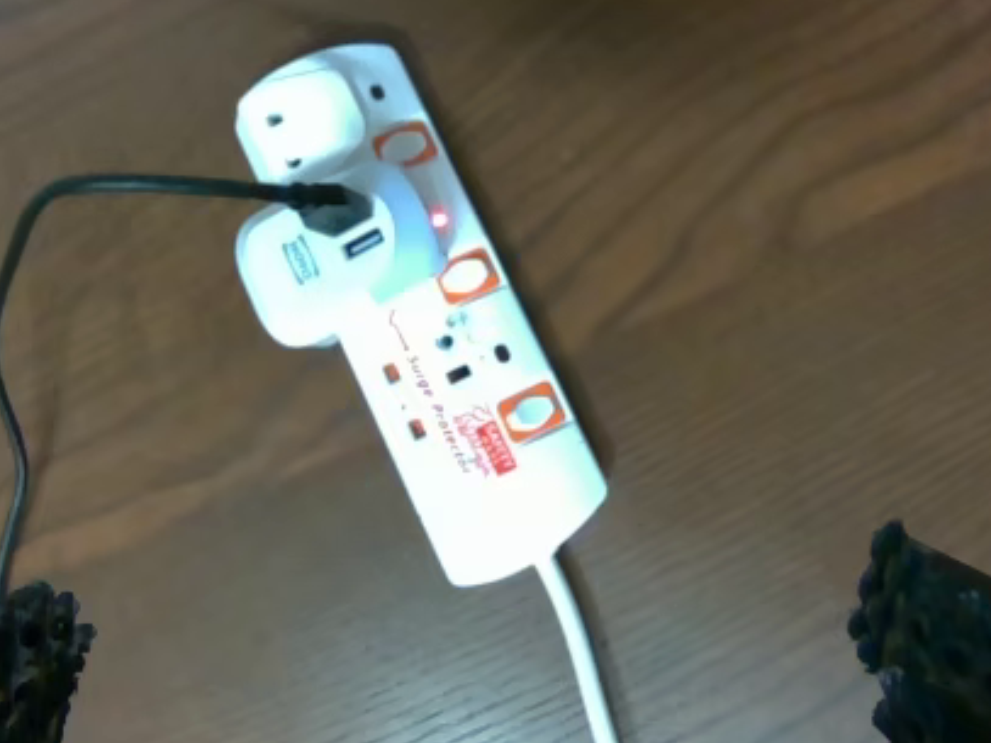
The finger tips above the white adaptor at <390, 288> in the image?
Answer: no
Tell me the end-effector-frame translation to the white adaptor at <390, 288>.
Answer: left: 16 mm, then down: 23 mm, then forward: 173 mm
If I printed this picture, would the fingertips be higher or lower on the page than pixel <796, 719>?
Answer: higher
